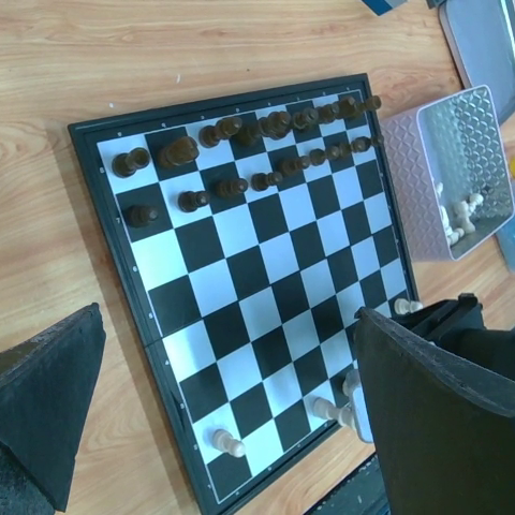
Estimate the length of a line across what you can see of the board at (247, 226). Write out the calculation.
Real size ≈ 31.3 cm
Edges: (217, 99), (303, 455)
Size in the image = √((303 − 217)² + (455 − 99)²) = 366 px
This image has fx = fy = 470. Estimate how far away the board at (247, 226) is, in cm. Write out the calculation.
Distance from the camera = focal length × real size / size in the image = 470 × 31.3 / 366 = 40.2 cm
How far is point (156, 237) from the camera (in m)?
0.34
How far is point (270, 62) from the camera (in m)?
0.43
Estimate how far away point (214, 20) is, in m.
0.39
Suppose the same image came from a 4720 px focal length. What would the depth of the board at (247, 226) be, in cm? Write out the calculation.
Distance from the camera = focal length × real size / size in the image = 4720 × 31.3 / 366 = 403.7 cm
